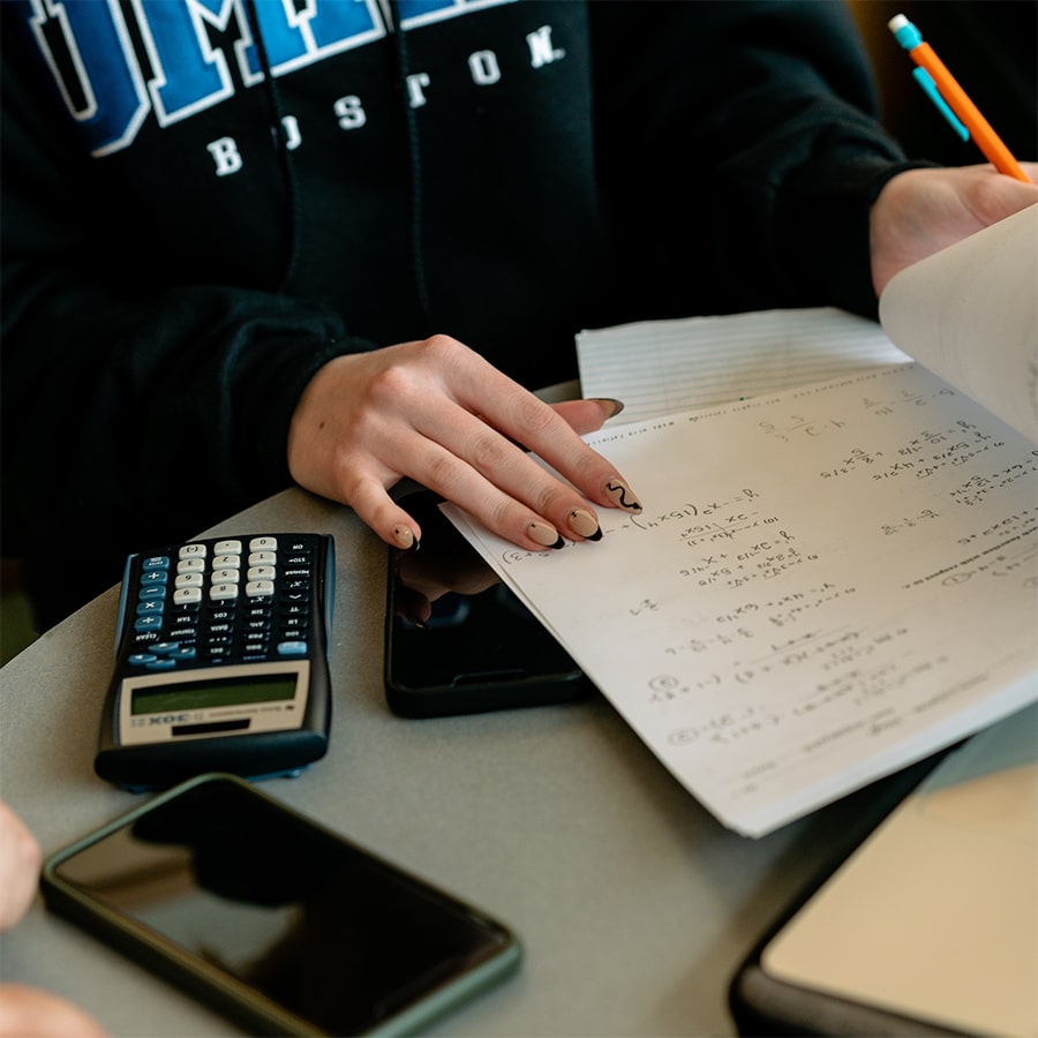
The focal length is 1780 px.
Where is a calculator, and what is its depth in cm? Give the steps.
Location: (219, 660)
Endpoints: (141, 789), (302, 533)
Span in pixels = sqrt((302 - 141)^2 + (789 - 533)^2) = 302 px
Physical span ≈ 11.0 cm
Depth = focal length * physical span / span in pixels = 1780 * 11.0 / 302 = 64.8 cm
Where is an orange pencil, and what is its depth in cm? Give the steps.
Location: (953, 98)
Endpoints: (890, 19), (1024, 182)
Span in pixels = sqrt((1024 - 890)^2 + (182 - 19)^2) = 211 px
Physical span ≈ 9.9 cm
Depth = focal length * physical span / span in pixels = 1780 * 9.9 / 211 = 83.5 cm
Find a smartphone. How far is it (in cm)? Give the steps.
Location: (463, 631)
Endpoints: (400, 502), (520, 705)
Span in pixels = sqrt((520 - 400)^2 + (705 - 502)^2) = 236 px
Physical span ≈ 8.7 cm
Depth = focal length * physical span / span in pixels = 1780 * 8.7 / 236 = 65.6 cm
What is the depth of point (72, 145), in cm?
97.2
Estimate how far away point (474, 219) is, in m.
1.05
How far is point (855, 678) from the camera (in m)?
0.61
